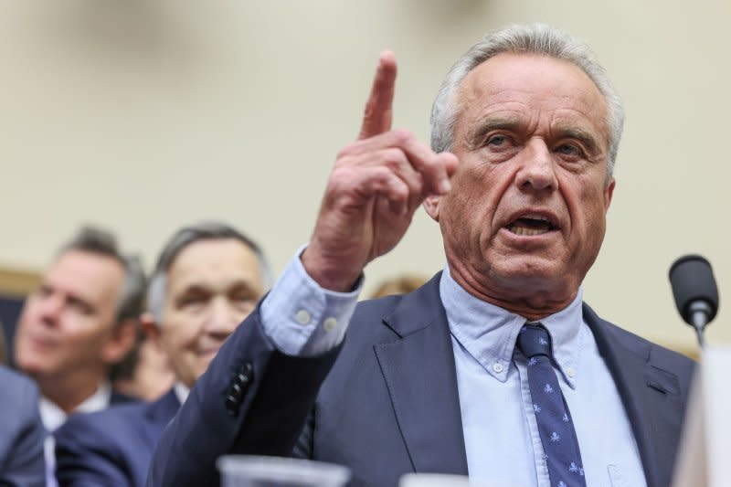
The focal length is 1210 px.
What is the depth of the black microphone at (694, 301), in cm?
234.6
